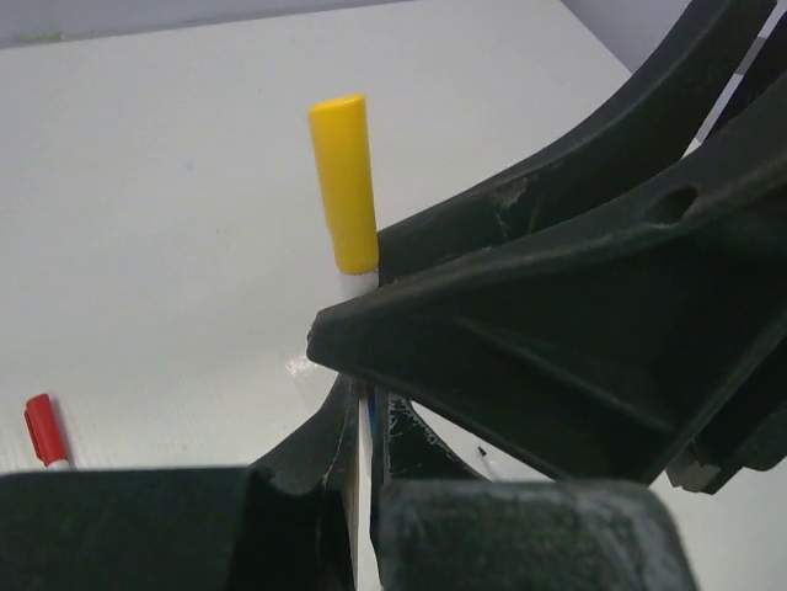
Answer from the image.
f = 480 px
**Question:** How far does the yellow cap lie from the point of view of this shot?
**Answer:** 9.5cm

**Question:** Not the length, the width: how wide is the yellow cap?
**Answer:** 1.1cm

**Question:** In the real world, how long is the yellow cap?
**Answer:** 4.0cm

